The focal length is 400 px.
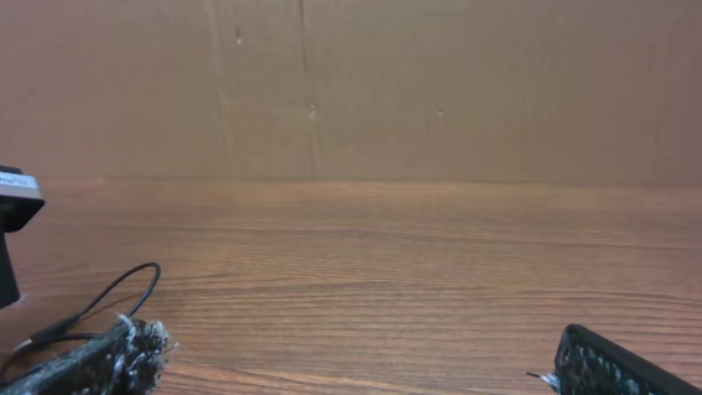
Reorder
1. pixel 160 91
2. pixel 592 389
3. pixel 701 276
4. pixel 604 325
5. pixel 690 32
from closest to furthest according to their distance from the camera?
pixel 592 389, pixel 604 325, pixel 701 276, pixel 690 32, pixel 160 91

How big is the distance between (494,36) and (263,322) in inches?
17.82

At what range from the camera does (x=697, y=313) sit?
34.0 centimetres

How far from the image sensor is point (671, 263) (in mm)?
406

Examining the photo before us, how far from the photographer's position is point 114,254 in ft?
1.60

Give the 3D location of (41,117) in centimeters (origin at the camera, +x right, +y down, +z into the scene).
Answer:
(-53.2, -13.8, 70.0)

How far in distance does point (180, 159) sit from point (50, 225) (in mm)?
206

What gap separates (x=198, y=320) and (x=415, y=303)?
0.20 metres

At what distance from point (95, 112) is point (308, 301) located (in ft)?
1.77

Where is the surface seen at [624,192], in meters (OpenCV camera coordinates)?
(0.387, -0.007, 0.552)

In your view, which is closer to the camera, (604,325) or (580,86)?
(604,325)

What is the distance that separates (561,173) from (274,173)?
44.9 centimetres

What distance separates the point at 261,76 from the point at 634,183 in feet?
1.88

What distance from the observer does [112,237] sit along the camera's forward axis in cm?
52.7

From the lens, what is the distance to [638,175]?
571mm

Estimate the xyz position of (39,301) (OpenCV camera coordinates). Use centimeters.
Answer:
(-31.8, 10.6, 41.6)

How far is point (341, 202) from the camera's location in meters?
0.58

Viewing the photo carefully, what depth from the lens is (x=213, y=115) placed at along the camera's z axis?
64.4 cm

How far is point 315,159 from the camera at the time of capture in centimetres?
64.7

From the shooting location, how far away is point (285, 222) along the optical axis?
53.7 centimetres

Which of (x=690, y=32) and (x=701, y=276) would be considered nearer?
(x=701, y=276)

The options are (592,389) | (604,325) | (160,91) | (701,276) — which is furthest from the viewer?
(160,91)

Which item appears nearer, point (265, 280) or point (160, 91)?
point (265, 280)
